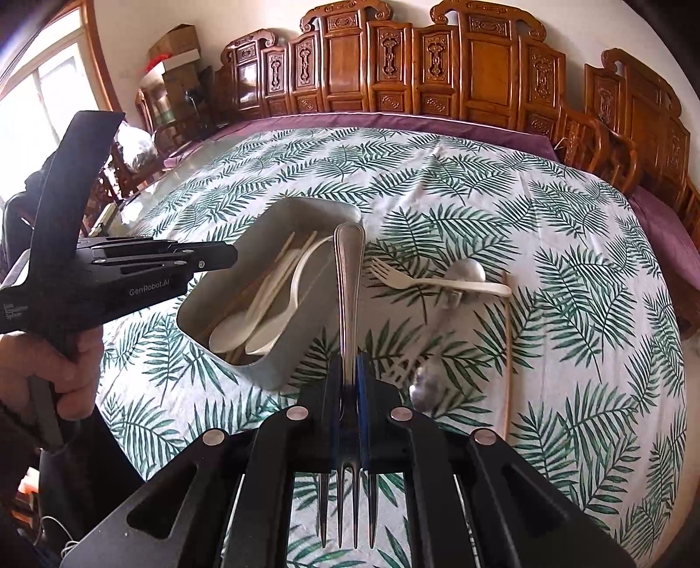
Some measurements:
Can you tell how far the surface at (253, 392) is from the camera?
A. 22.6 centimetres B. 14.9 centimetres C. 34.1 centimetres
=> A
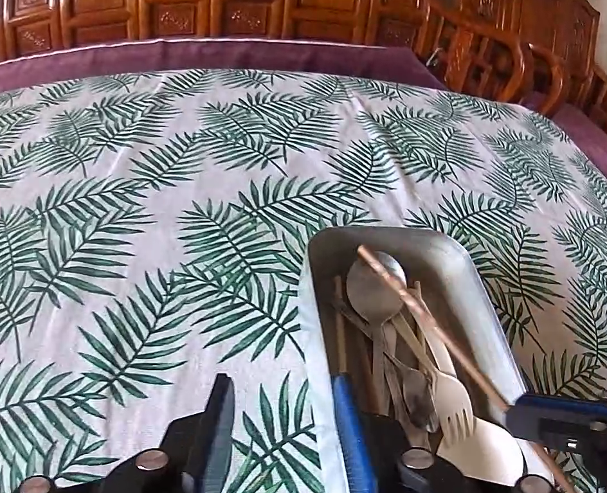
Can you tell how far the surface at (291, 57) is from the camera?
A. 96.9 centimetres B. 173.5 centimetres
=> A
